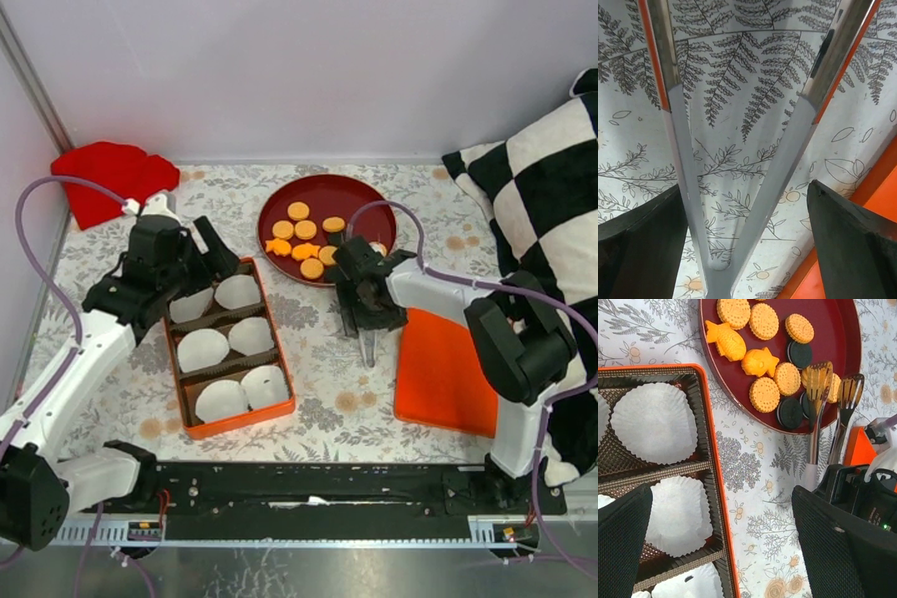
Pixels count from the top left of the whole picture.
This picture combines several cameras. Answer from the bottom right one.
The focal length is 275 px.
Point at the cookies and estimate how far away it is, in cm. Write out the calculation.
Position in the image: (765, 395)
Endpoints: (756, 379), (772, 411)
Span in pixels = sqrt((772 - 756)^2 + (411 - 379)^2) = 36 px
Real span: about 4.9 cm
Depth = focal length * real span / span in pixels = 275 * 4.9 / 36 = 37.4 cm
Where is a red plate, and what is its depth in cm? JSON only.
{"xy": [833, 337], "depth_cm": 46.5}
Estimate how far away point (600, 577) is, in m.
0.088
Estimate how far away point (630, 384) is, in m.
0.284
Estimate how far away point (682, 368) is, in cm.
28.6
